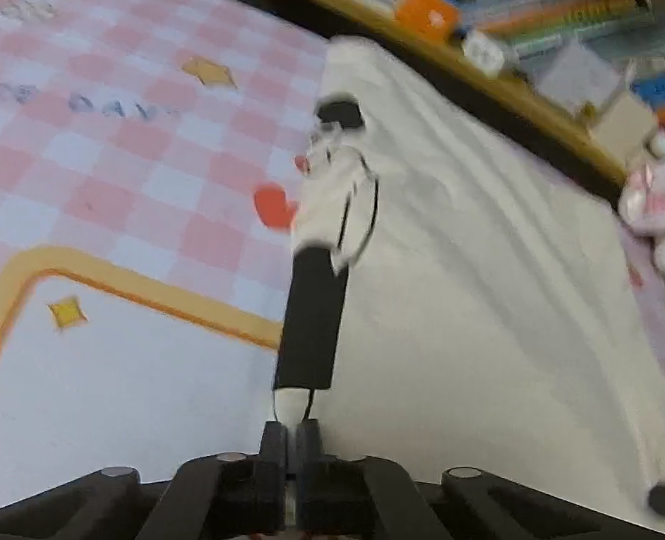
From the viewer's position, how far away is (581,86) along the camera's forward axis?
50.4cm

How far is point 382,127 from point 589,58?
1.095 feet

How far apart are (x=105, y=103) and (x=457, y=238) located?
19.4 centimetres

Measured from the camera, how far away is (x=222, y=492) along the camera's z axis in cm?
9.1

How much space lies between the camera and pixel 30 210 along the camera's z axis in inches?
7.34

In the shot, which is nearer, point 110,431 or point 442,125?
point 110,431

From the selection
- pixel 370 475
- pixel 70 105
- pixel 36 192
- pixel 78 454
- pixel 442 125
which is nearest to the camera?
pixel 370 475

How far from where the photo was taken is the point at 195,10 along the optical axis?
0.37 metres

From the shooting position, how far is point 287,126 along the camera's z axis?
312 mm

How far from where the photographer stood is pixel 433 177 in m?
0.29

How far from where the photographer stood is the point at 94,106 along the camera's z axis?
245 millimetres

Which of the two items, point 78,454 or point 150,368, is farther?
point 150,368

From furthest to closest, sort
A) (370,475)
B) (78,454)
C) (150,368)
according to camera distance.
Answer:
(150,368) → (78,454) → (370,475)

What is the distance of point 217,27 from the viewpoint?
36.5 cm

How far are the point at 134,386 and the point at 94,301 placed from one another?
0.04 m

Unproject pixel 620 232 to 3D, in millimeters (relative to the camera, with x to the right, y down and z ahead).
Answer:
(302, -43, 494)

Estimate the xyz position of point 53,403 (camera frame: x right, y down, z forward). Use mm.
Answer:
(-87, 41, 144)

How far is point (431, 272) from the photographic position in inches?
9.14

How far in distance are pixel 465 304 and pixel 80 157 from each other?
0.19 m

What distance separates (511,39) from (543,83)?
57mm

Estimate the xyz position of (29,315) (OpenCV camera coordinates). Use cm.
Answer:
(-10.3, 1.4, 15.9)

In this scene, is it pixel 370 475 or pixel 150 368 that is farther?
pixel 150 368
